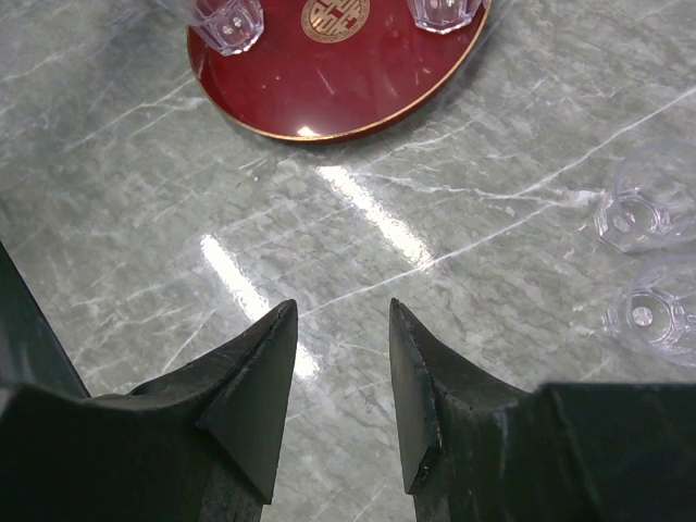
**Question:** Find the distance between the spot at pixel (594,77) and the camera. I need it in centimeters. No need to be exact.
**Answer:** 35 centimeters

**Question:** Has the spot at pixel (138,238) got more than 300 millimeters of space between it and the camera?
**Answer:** Yes

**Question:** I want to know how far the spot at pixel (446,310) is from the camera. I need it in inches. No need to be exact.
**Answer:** 13 inches

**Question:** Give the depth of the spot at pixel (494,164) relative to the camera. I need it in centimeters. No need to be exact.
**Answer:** 36 centimeters

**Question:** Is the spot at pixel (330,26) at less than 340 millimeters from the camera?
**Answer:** No

